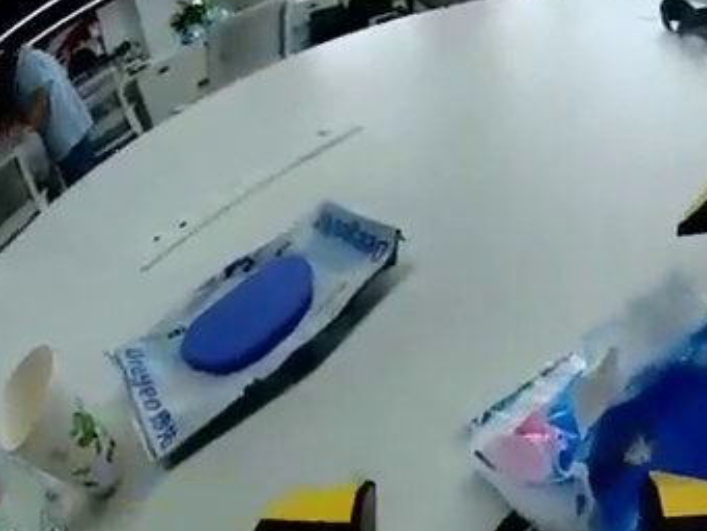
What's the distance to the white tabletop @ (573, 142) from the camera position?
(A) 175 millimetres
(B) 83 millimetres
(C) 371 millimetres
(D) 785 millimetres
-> C
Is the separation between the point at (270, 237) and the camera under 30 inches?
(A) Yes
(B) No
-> A
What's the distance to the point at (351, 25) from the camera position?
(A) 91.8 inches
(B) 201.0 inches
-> A
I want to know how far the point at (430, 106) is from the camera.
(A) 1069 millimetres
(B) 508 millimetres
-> B
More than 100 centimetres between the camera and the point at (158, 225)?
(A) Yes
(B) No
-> B
